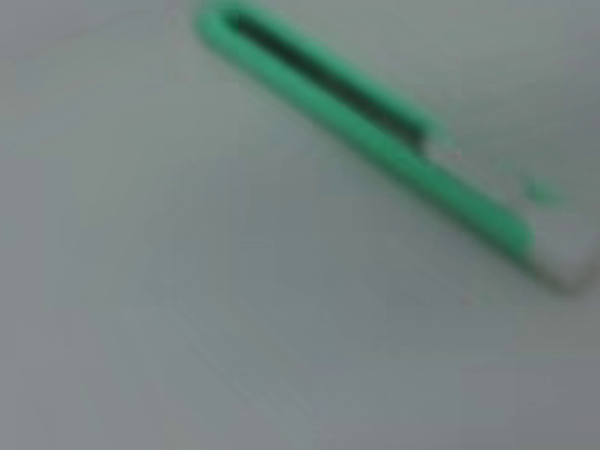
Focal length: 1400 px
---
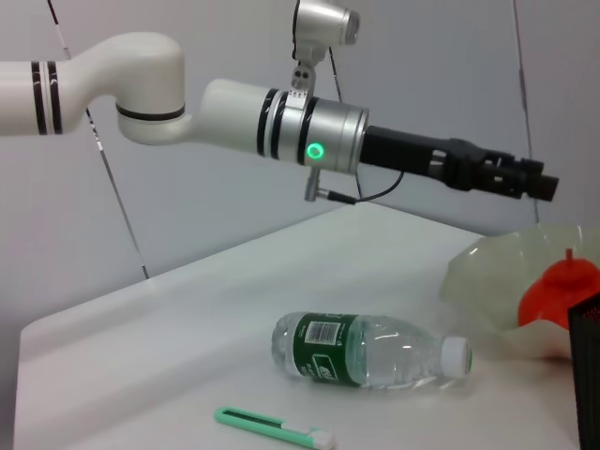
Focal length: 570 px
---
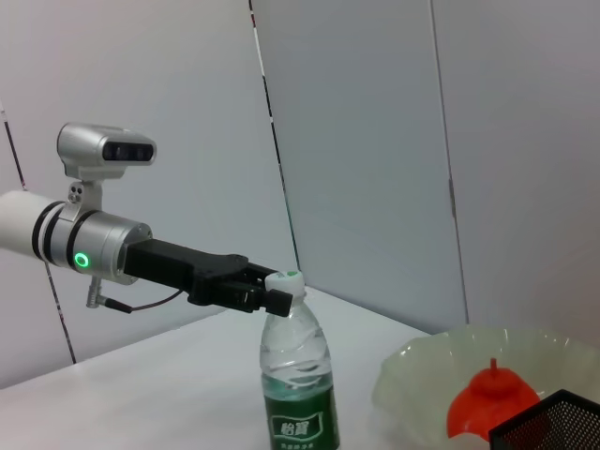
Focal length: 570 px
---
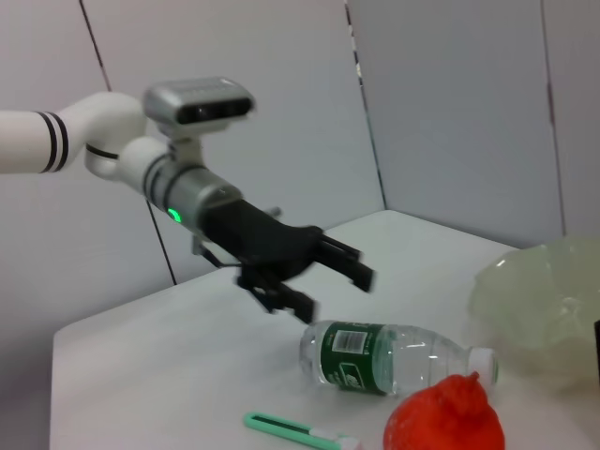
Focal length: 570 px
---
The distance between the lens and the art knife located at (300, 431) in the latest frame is 48.7 cm.
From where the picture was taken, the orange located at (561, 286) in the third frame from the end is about 47.9 cm away.
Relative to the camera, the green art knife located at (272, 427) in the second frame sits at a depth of 47.3 cm.
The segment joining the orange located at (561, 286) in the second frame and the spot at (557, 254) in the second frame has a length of 12.7 cm.
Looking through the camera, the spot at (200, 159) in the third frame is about 95.2 cm away.
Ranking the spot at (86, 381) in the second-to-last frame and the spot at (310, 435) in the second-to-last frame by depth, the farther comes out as the spot at (86, 381) in the second-to-last frame.
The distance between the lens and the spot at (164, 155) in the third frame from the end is 90.2 cm.
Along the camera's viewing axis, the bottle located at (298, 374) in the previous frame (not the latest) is 44.5 cm out.
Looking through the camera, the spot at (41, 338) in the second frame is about 78.2 cm away.
